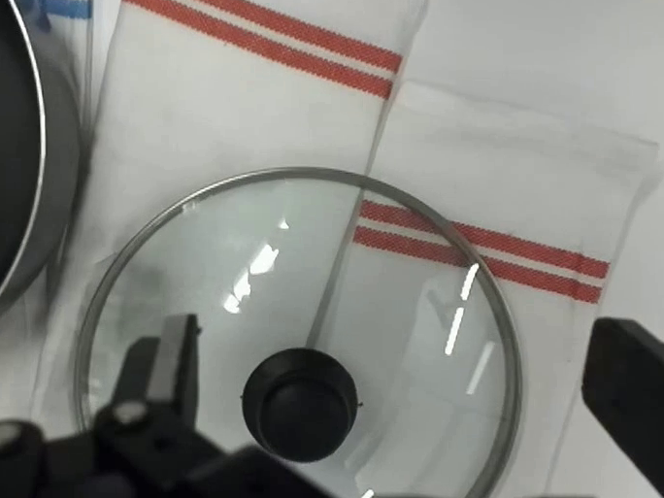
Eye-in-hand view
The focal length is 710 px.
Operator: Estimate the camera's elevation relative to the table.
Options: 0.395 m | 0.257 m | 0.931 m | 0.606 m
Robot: 0.395 m
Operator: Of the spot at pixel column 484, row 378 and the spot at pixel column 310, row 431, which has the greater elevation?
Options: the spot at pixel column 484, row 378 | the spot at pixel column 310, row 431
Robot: the spot at pixel column 310, row 431
